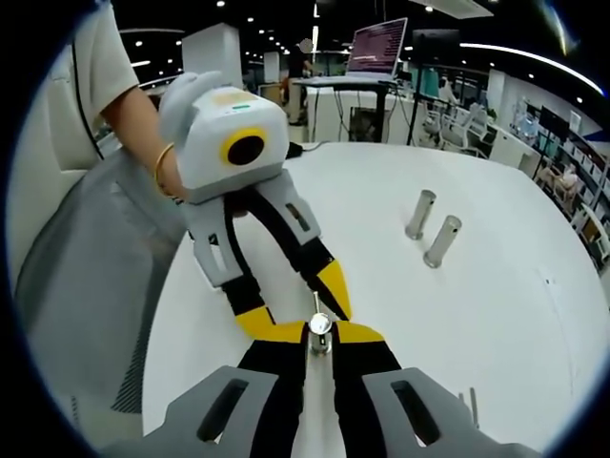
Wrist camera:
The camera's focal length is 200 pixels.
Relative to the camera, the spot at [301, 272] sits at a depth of 143 mm.
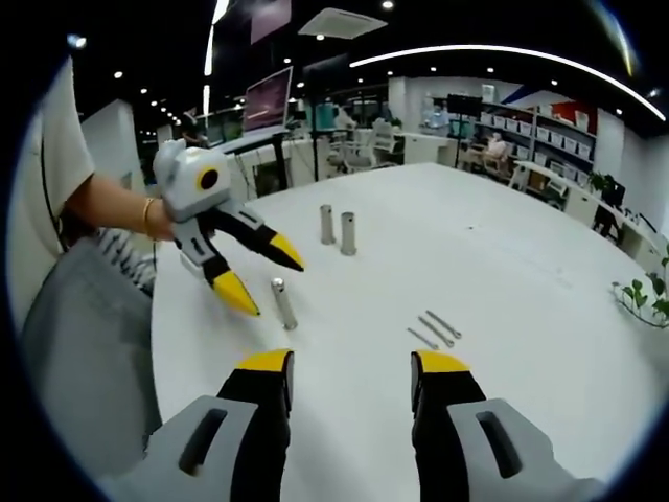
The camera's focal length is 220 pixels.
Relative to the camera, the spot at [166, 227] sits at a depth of 189 mm.
